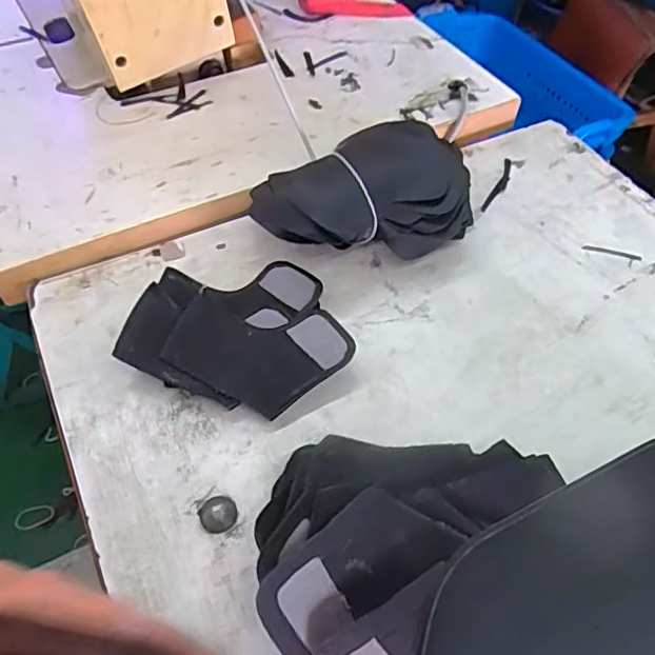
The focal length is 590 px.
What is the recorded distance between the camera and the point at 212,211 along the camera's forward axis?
0.534 meters

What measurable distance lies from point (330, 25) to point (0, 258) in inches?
19.24

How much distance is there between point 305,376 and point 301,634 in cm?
17.4

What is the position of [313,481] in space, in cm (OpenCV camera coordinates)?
(-0.8, 9.1, 34.9)

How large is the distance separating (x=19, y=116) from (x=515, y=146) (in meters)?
0.510

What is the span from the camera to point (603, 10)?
1606mm

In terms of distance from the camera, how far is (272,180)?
513mm

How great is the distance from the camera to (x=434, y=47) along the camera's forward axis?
71.8cm

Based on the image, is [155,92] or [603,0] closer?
[155,92]

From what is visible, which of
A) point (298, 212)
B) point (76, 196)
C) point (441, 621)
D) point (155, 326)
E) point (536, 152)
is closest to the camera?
point (441, 621)

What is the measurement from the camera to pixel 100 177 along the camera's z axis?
1.782 feet

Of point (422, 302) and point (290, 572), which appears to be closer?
point (290, 572)

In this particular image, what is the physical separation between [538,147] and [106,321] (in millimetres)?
465

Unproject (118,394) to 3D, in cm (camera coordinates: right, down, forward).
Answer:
(-15.1, 4.8, 43.0)

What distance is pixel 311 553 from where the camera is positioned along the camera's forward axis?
12.04 inches

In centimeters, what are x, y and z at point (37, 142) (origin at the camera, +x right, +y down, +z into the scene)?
(-27.8, -17.7, 57.1)

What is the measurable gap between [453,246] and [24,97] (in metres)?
0.468

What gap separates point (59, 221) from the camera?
507mm

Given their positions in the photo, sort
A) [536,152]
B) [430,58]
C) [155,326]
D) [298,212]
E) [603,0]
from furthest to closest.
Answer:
[603,0] > [430,58] > [536,152] > [298,212] > [155,326]

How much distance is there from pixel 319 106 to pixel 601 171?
298mm

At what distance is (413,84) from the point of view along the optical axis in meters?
0.663

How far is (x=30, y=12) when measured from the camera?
733 mm
